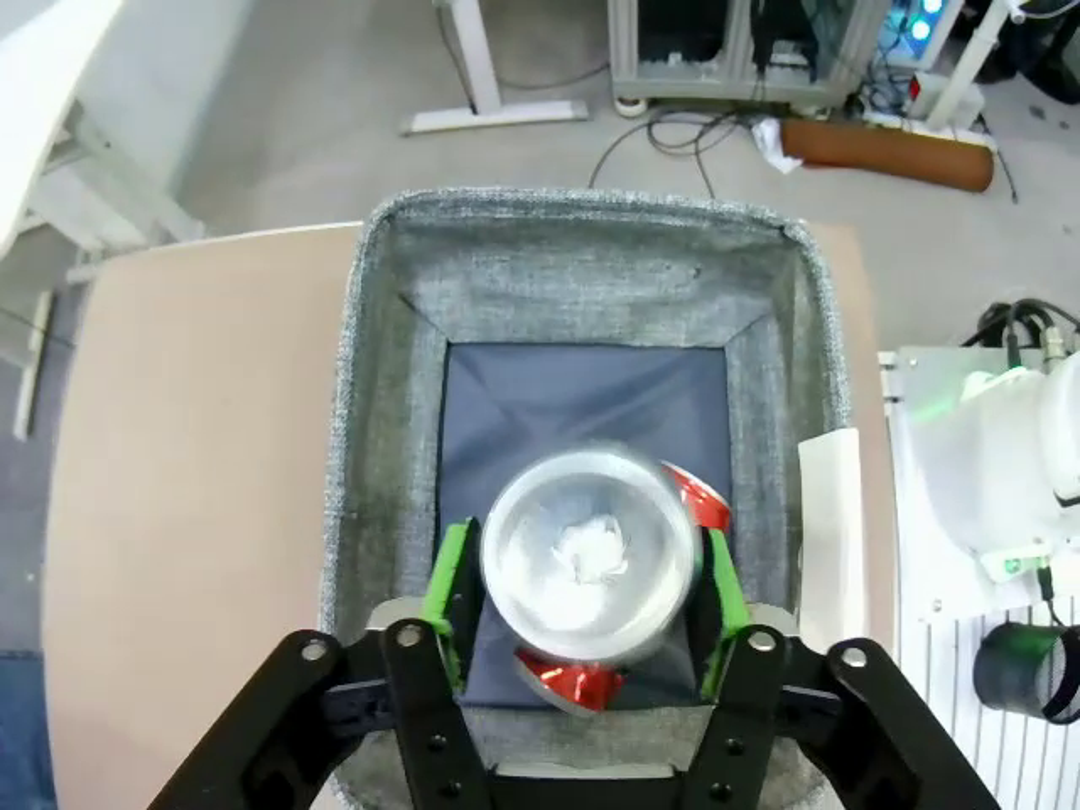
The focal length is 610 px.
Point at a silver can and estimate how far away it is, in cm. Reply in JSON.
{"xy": [591, 544], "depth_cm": 12.8}
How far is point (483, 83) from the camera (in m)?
1.271
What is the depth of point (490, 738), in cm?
28.9
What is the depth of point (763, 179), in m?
1.247
